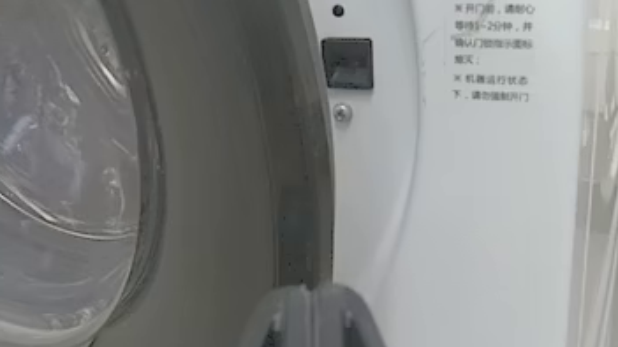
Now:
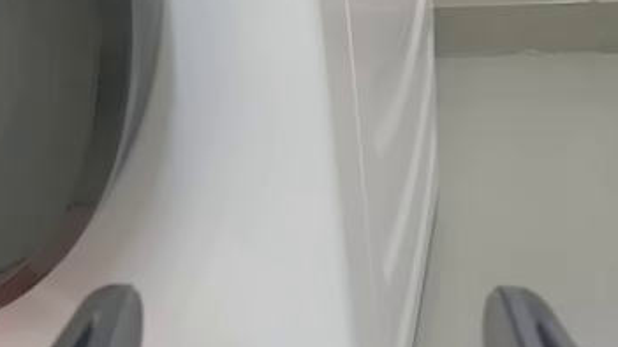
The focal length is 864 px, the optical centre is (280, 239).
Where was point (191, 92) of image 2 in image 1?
[417, 316]
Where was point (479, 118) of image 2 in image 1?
out of view
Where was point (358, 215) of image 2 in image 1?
out of view
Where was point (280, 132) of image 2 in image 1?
out of view
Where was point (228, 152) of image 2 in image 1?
out of view
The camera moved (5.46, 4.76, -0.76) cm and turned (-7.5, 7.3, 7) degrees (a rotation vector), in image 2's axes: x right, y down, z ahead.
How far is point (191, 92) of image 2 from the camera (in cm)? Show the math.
Same point in image 1: (417, 316)
Lens distortion: small
Corrected for the turn = (417, 316) rotated by (7.5, -7.3, -7) degrees = (307, 192)
Parallax in x = 307 - 191 = 116 px
Pixels from centre = 307 - 280 = 27 px
Depth = (focal length × move right - pixels from centre × move ahead) / parallax = (864 × 5.46 - 27 × (-0.76)) / 116 = (4717.44 - (-20.52)) / 116 = 4737.96 / 116 = 40.8 cm
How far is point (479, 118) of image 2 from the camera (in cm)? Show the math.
Same point in image 1: out of view, so can't triangulate
Depth ≈ 108.5 cm
